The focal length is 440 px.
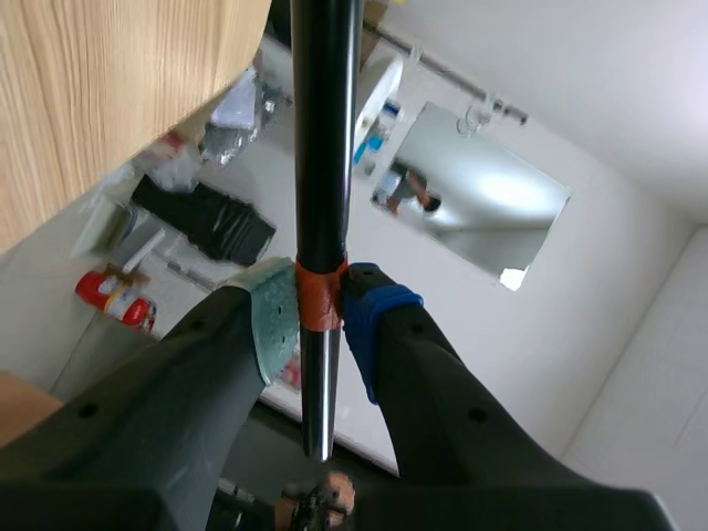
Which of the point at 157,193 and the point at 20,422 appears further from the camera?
the point at 157,193

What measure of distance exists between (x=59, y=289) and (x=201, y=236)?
0.623 m

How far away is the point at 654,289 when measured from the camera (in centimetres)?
234.0

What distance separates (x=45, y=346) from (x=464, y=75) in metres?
2.401

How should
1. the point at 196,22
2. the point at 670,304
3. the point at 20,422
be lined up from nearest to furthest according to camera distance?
the point at 196,22
the point at 20,422
the point at 670,304

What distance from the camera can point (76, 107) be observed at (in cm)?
23.0

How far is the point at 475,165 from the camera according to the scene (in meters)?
2.257

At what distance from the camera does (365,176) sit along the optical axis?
2.222 metres

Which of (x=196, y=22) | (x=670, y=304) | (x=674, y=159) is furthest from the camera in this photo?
(x=670, y=304)

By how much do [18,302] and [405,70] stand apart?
1977mm

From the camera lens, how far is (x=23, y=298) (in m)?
1.617

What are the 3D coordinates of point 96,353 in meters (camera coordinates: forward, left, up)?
(2.529, 1.558, -0.534)

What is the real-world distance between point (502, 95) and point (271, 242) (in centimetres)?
139.5

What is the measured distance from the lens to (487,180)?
226.7 centimetres

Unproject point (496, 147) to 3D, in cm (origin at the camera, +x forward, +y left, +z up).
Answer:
(225.6, -70.8, 60.3)

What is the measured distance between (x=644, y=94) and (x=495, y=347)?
1.347 metres

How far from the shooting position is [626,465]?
6.427ft

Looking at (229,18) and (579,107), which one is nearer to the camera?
(229,18)

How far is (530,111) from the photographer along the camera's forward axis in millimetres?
2192

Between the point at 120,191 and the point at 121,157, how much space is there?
5.858 ft

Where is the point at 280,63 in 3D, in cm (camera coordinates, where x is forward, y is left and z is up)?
(186.8, 34.8, 86.6)

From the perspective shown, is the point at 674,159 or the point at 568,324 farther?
the point at 568,324

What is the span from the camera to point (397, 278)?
2.273m
